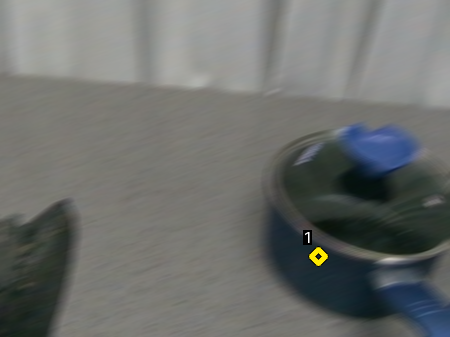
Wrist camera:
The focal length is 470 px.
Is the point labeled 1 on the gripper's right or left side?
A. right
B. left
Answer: A. right
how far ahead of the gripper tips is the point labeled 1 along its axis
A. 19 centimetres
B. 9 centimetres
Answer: A. 19 centimetres
